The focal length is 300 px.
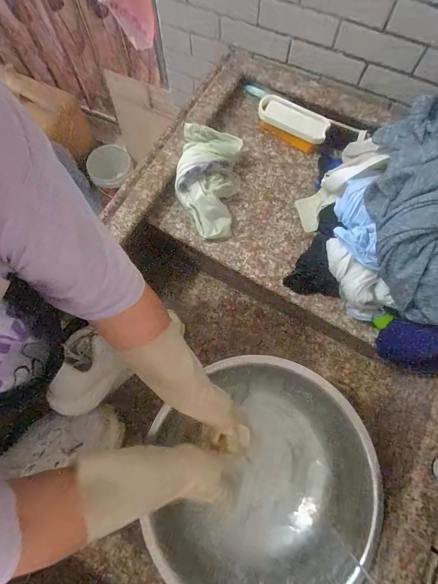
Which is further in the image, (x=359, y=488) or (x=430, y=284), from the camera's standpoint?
(x=359, y=488)

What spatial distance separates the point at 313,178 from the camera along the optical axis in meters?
0.623

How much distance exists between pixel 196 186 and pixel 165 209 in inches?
2.88

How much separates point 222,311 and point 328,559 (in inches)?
17.46

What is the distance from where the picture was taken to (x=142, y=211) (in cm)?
52.9

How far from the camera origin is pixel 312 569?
1.464 feet

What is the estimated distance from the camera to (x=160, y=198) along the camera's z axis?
54.7cm

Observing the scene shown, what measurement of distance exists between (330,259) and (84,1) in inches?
46.94

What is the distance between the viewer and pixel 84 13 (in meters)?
1.023

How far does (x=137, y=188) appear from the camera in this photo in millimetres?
538

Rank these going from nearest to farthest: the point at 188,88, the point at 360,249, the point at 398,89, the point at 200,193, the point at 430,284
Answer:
the point at 430,284
the point at 360,249
the point at 200,193
the point at 398,89
the point at 188,88

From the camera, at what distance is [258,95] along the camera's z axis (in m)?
0.654

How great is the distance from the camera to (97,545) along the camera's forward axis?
533 mm

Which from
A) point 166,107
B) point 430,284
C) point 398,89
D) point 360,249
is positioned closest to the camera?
point 430,284

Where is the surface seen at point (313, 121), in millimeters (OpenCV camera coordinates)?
(190, -343, 608)

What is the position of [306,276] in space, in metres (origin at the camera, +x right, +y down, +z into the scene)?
(0.159, -0.028, 0.548)

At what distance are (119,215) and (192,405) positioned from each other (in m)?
0.335

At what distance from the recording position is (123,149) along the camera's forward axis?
4.639 ft

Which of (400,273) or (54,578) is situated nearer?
(400,273)

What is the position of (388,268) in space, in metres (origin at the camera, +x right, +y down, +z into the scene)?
(0.221, -0.031, 0.395)

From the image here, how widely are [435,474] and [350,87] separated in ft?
2.234

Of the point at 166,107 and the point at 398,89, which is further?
the point at 166,107

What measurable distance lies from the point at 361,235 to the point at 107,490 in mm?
474
